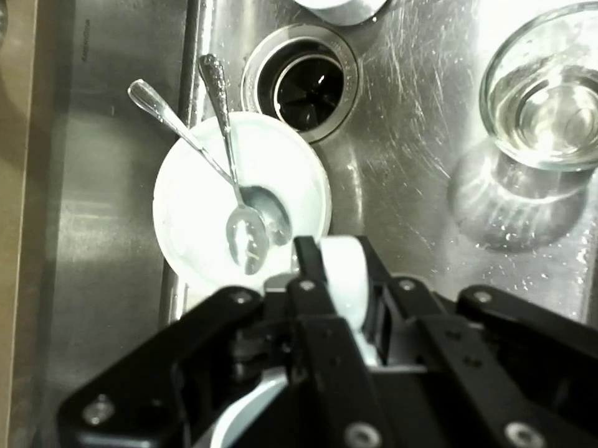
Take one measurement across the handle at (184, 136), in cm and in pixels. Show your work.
Real size ≈ 12.7 cm
Endpoints: (131, 83), (234, 186)
Size in pixels = sqrt((234 - 131)^2 + (186 - 83)^2) = 146 px
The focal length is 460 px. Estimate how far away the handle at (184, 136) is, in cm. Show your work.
Distance from the camera = focal length * real size / size in pixels = 460 * 12.7 / 146 = 40.0 cm
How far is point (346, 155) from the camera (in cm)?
42.7
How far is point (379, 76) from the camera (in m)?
0.41
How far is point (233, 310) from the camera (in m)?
0.11
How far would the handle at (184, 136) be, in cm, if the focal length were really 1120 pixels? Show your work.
Distance from the camera = focal length * real size / size in pixels = 1120 * 12.7 / 146 = 97.4 cm
